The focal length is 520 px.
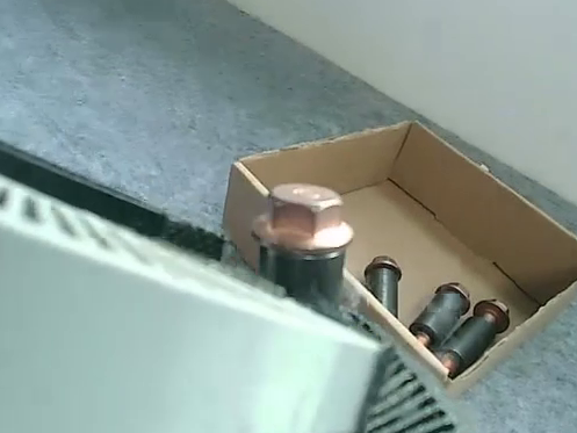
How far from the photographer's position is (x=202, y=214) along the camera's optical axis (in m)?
0.318

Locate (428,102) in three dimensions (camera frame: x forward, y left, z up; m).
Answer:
(0.489, -0.133, 0.108)

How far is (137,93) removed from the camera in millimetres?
411

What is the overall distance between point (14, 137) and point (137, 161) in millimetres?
73

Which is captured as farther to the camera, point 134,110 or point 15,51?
point 15,51

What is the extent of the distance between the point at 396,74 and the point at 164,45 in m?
0.218

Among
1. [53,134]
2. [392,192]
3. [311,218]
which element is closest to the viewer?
[311,218]

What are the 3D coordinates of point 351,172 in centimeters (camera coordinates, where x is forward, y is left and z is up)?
(35.2, -4.2, 3.0)

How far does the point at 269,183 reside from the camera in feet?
1.000

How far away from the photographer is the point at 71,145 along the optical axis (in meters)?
0.343

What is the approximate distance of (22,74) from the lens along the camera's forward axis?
0.395 m

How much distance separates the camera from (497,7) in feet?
1.380

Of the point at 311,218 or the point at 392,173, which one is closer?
the point at 311,218

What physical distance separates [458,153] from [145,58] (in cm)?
27.8

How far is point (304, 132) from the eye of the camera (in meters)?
0.421

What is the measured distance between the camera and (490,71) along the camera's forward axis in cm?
44.2

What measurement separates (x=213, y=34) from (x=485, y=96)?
0.271 metres

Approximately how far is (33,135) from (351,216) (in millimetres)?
207

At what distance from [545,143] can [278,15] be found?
0.310 metres

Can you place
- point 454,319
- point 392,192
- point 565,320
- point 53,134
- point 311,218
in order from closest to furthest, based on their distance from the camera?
1. point 311,218
2. point 454,319
3. point 565,320
4. point 53,134
5. point 392,192

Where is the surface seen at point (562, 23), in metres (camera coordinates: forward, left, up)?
(0.393, -0.211, 0.149)

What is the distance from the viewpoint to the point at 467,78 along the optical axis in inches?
18.00

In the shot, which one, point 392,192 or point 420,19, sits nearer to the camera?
point 392,192
